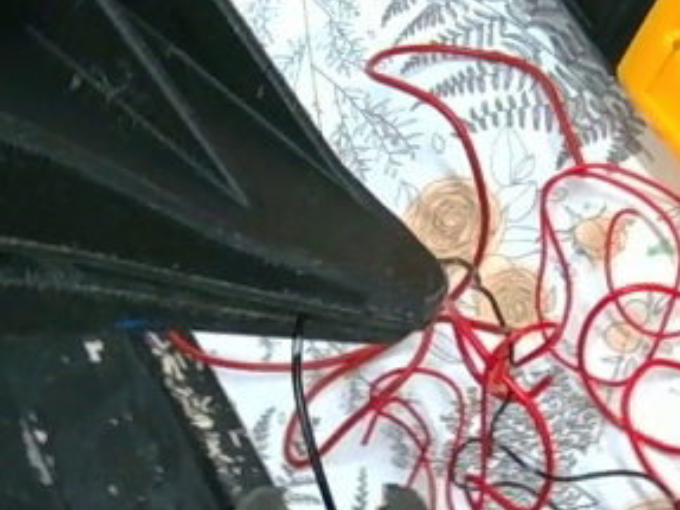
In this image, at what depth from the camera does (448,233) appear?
36.6 cm

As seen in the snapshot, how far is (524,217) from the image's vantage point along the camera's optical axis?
1.172ft

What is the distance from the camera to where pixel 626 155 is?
350 millimetres

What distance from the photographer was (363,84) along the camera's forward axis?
0.404 m

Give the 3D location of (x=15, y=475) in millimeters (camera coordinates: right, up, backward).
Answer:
(-144, -97, -402)

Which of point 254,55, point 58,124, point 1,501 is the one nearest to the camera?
point 58,124

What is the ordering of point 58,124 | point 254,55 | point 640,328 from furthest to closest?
point 640,328 → point 254,55 → point 58,124

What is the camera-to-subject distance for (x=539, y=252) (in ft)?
1.149

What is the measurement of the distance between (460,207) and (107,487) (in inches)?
7.39

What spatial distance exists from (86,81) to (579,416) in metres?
0.237

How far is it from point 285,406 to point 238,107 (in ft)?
0.751

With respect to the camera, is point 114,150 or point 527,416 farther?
point 527,416

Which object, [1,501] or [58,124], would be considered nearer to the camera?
[58,124]

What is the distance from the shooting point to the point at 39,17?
0.454 feet

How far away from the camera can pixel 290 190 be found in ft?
0.475

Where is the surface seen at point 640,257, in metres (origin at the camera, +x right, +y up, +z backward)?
(0.108, -0.001, -0.335)

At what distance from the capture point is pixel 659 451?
0.309 m

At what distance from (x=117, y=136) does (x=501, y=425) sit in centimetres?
23.4

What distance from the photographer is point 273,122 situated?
15.4cm

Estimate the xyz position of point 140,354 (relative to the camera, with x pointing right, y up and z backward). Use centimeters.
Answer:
(-8.7, -4.4, -40.8)
